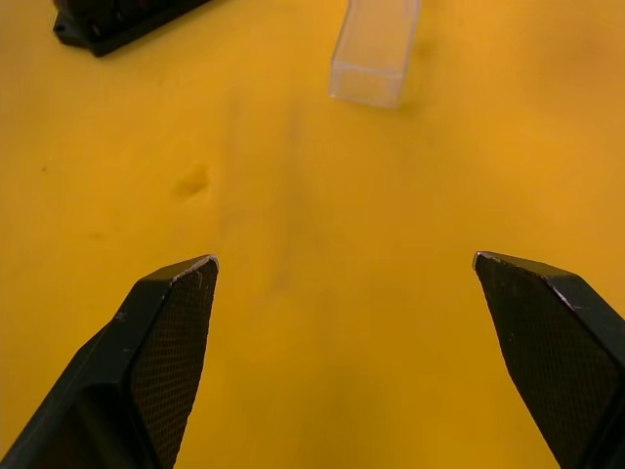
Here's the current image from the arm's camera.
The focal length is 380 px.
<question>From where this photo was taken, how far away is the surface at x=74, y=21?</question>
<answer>The camera is 8 inches from the surface at x=74, y=21.</answer>
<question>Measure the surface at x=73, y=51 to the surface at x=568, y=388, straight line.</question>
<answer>Straight line: 11 inches.</answer>
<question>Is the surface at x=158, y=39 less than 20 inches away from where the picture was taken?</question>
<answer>yes</answer>
